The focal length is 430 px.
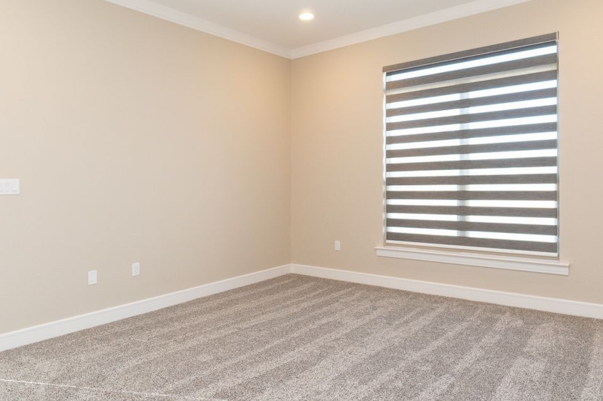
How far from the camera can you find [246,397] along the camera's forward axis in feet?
8.20

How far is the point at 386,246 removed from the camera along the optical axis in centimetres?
500

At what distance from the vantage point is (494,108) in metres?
4.14

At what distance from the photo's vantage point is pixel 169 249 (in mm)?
4367

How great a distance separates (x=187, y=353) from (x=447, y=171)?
3.03 metres

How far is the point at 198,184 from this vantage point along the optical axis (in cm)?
463

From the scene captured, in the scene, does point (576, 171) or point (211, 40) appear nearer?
point (576, 171)

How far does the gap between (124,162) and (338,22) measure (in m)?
2.70

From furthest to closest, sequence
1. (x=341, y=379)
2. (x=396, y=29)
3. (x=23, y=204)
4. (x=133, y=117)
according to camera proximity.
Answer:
1. (x=396, y=29)
2. (x=133, y=117)
3. (x=23, y=204)
4. (x=341, y=379)

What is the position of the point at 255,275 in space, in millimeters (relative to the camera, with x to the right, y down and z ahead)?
(-551, 894, 5297)

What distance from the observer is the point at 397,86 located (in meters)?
4.80

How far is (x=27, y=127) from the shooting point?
10.9ft

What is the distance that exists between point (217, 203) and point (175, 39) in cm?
178

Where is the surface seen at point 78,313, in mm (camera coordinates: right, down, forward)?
(-1862, 936, 3698)

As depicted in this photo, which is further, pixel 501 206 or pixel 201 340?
pixel 501 206

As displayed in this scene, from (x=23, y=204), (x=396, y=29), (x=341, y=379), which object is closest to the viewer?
(x=341, y=379)

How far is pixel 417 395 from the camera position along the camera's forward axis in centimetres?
251

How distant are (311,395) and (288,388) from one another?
0.16 m

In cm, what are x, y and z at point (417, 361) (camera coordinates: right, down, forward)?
(78, 107, 297)

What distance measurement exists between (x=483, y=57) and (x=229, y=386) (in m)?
3.72

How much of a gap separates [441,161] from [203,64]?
275 cm

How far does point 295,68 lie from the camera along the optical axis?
569cm

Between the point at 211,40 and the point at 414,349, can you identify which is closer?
the point at 414,349
